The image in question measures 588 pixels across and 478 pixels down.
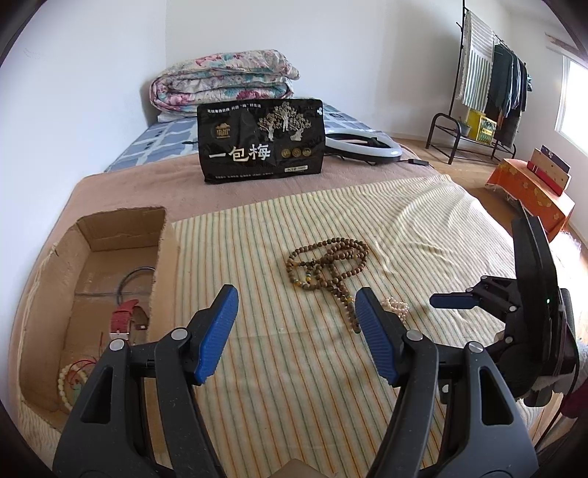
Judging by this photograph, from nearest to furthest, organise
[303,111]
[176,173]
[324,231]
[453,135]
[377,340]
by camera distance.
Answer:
1. [377,340]
2. [324,231]
3. [303,111]
4. [176,173]
5. [453,135]

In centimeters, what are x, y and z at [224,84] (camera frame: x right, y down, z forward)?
(-33.7, -71.2, 88.5)

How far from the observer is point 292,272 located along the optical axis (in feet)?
0.815

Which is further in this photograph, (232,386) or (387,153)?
(387,153)

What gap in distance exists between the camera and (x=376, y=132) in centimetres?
78.2

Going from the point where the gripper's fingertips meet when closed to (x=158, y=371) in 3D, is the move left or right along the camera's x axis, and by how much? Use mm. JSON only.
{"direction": "left", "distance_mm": 43}

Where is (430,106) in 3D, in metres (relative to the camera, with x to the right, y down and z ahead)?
(1.328, -1.224, 1.666)

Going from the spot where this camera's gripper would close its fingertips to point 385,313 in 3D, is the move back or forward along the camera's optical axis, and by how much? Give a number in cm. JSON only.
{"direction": "back", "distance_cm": 4.1}

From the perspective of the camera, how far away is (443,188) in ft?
1.396

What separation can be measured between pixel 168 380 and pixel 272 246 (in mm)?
235

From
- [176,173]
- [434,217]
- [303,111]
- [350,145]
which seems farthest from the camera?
[350,145]

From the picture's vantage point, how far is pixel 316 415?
140 mm

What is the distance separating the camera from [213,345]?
0.256 feet

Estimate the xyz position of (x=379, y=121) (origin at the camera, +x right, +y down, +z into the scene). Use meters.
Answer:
(0.737, -0.961, 1.709)

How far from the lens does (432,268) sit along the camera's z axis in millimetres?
262

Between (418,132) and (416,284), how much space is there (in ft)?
7.242

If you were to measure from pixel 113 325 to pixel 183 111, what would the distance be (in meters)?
1.078

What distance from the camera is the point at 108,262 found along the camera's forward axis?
0.228 metres

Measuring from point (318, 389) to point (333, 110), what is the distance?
1.230 metres

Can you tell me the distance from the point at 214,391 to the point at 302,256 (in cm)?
18.1

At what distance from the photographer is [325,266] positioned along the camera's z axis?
26.3 cm

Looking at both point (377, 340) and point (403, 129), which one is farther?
point (403, 129)

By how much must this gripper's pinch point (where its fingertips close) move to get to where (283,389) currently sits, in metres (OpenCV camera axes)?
(-0.010, 0.098, 0.026)

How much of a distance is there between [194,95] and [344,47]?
115.1cm

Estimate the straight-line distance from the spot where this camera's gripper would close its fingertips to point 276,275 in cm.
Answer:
12.1

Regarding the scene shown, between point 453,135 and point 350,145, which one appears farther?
point 453,135

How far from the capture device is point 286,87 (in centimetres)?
98.2
